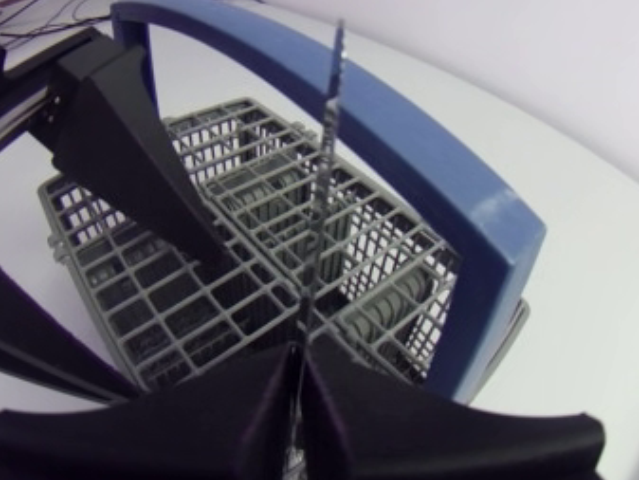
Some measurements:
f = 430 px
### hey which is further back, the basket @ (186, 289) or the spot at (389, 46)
spot at (389, 46)

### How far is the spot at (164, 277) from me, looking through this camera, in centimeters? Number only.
16.9

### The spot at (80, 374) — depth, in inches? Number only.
3.4

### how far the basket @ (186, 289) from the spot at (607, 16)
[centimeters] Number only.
56.0

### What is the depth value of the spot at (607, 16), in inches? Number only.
15.5

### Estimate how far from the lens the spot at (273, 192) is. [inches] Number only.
8.1

